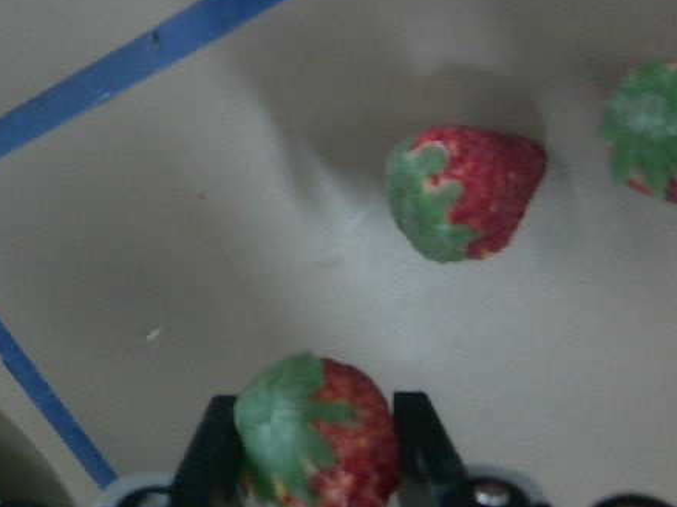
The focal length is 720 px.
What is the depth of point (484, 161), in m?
0.15
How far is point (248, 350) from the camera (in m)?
0.21
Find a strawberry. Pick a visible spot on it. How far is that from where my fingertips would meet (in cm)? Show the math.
Where the fingertips would meet: pixel (314, 435), depth: about 16.0 cm
Strawberry: pixel (314, 422), depth: about 12.8 cm
Ahead = object depth - fingertip depth = 12.8 - 16.0 = -3.2 cm
Right of the fingertips: about -0.2 cm
Down from the fingertips: about -1.4 cm
Total distance = sqrt(ahead^2 + right^2 + down^2) = sqrt((-3.2)^2 + (-0.2)^2 + (-1.4)^2) = 3.5 cm
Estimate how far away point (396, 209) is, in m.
0.17
